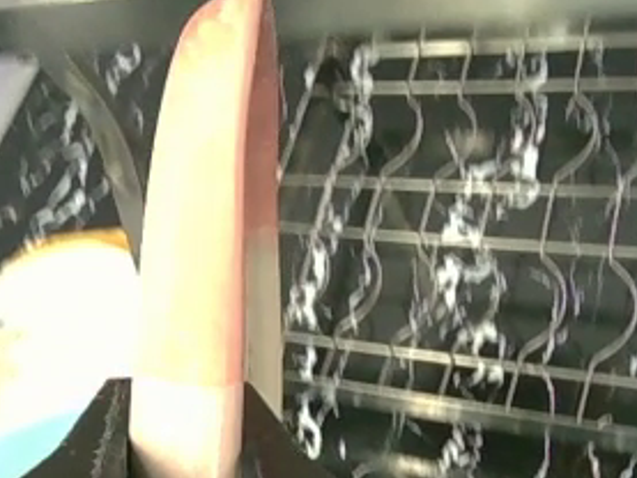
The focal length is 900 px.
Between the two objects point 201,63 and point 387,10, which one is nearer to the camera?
point 201,63

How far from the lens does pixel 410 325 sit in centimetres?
62.3

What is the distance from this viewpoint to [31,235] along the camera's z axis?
801mm

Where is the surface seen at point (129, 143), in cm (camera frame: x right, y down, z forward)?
(-10.1, -5.1, 47.4)

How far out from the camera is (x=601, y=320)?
0.581 meters

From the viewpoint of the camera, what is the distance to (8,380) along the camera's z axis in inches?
25.57

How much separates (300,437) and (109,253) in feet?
0.676

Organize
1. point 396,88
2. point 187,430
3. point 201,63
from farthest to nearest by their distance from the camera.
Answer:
point 396,88, point 201,63, point 187,430

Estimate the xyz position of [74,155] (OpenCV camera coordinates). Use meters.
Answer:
(-0.232, -0.080, 0.839)

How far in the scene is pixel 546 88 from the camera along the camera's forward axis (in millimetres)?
690

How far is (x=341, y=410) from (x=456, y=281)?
0.117 m

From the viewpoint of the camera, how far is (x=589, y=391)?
560 millimetres

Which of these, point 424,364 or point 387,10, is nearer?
point 387,10

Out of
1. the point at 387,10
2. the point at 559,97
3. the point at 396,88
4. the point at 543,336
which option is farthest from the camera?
the point at 396,88

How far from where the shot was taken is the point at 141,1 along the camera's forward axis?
30.7cm

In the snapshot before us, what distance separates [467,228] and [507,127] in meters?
0.087

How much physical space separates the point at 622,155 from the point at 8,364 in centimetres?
46.2

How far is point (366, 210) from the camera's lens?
0.686m

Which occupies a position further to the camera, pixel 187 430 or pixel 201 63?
pixel 201 63

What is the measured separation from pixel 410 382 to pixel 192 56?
0.483 metres

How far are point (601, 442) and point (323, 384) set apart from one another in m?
0.179

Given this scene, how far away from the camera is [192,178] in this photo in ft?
0.409

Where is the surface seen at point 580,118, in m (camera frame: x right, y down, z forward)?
(0.181, -0.084, 0.666)
